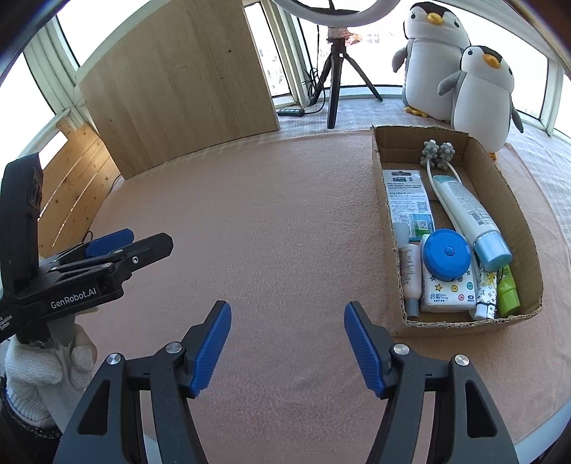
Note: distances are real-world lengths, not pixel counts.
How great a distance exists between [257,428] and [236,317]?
12.7 cm

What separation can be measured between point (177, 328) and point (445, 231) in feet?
1.059

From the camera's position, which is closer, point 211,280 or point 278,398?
point 278,398

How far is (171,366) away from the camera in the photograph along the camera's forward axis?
6.2cm

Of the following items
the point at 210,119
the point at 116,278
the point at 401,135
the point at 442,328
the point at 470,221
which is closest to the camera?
the point at 116,278

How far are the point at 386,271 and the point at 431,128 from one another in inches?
8.47

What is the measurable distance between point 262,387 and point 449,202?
0.282 meters

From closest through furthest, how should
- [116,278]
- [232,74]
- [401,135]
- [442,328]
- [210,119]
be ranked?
[116,278] < [442,328] < [401,135] < [232,74] < [210,119]

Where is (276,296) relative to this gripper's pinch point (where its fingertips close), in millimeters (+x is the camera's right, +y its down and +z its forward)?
(-12, 17, 106)

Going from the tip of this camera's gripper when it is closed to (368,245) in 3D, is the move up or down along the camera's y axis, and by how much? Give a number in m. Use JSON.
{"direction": "up", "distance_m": 0.039}

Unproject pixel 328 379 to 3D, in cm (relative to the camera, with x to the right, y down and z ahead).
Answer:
(3.9, 12.3, 17.6)

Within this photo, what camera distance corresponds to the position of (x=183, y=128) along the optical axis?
0.437 m

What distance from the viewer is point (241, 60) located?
0.310 meters

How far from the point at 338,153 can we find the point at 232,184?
7.39 inches

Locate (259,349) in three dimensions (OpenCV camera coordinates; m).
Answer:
(-0.028, 0.105, 0.209)

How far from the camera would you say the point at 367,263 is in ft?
0.746

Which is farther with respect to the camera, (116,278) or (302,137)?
(302,137)

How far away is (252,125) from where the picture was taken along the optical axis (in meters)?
0.423

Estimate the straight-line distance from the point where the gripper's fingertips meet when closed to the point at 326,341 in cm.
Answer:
9.4

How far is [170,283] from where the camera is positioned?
285mm

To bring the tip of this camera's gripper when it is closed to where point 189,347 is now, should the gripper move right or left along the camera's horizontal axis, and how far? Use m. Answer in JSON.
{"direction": "left", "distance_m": 0.039}

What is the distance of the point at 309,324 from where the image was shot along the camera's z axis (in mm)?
211

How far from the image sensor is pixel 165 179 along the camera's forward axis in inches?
18.17

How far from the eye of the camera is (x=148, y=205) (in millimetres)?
419

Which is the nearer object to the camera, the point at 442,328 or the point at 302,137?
the point at 442,328

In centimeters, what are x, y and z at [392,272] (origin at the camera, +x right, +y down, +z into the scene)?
(9.1, 2.1, 17.4)

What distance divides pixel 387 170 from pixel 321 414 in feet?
0.980
